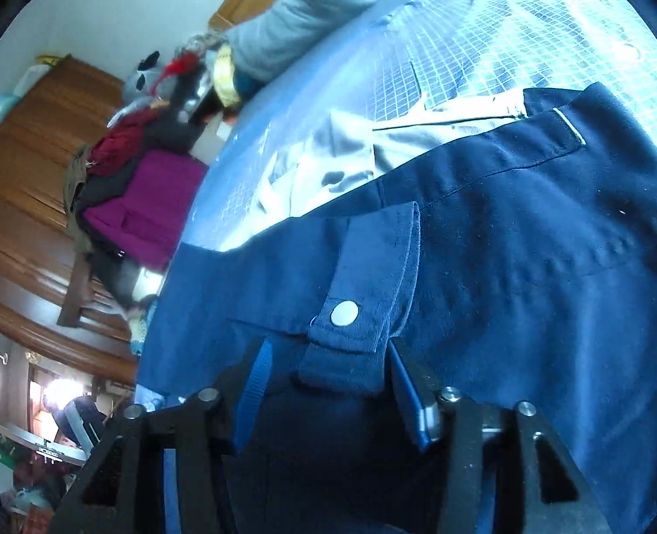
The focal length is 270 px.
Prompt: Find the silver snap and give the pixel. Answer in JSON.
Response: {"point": [345, 313]}

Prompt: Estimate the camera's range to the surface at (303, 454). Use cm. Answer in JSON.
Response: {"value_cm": 11.4}

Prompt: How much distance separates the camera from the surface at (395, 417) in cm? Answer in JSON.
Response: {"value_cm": 10.1}

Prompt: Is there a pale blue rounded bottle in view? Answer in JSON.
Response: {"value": false}

